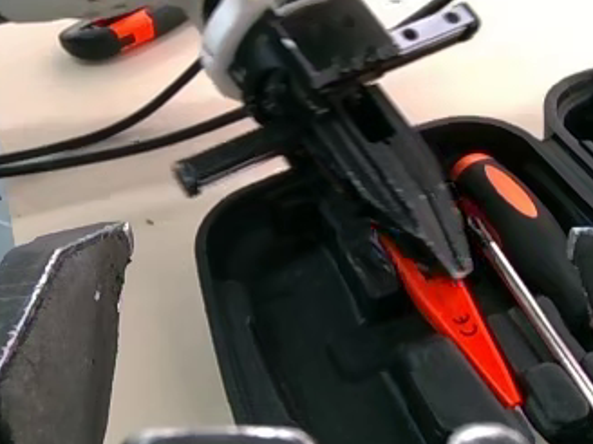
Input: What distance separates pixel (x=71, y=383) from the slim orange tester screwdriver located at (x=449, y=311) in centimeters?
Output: 17.0 cm
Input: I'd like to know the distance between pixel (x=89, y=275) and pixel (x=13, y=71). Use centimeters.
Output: 37.0 cm
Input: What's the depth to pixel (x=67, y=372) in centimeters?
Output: 7.5 cm
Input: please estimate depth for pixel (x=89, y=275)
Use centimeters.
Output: 8.6 cm
